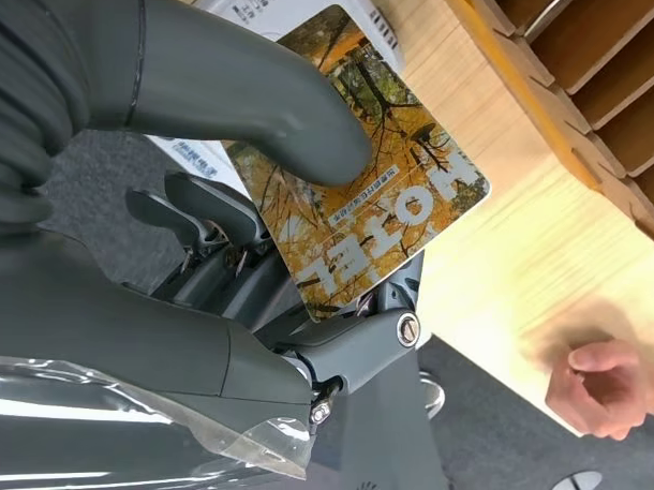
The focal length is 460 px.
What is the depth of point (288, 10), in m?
0.212
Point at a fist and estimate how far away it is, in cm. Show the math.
Pixel: (598, 390)
Edge pixels: (552, 376), (648, 397)
Apparent size = sqrt((648 - 552)^2 + (397 - 376)^2) = 98 px
Real size: about 8.6 cm
Depth = focal length * real size / apparent size = 460 * 8.6 / 98 = 40.4 cm
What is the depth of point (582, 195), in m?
0.337
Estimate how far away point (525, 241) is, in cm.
35.1
